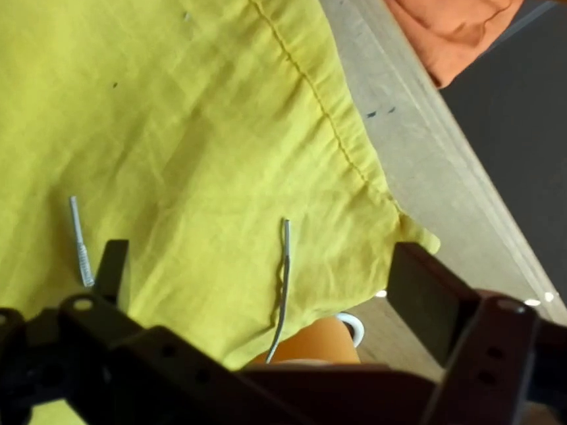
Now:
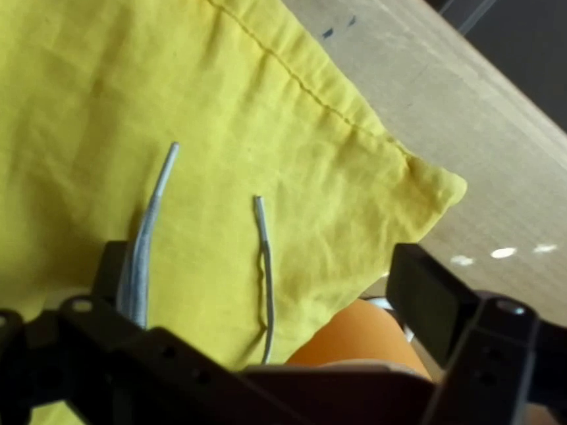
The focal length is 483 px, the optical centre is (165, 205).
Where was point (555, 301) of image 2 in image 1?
hidden
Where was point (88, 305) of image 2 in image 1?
on the gripper
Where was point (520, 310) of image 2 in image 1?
on the gripper
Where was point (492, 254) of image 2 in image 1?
hidden
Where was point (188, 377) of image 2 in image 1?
on the gripper
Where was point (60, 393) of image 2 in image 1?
on the gripper
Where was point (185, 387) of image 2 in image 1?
on the gripper
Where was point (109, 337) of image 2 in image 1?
on the gripper
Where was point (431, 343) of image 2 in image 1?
on the gripper
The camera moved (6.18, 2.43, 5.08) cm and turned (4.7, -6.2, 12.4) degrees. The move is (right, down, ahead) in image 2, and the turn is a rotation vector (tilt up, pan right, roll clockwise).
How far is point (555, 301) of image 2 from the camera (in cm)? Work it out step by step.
In image 1: hidden, so can't triangulate
Estimated depth ≈ 32.1 cm
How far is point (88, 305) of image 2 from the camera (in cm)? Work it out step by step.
In image 1: it moves with the camera, so can't triangulate
Estimated depth ≈ 11.4 cm
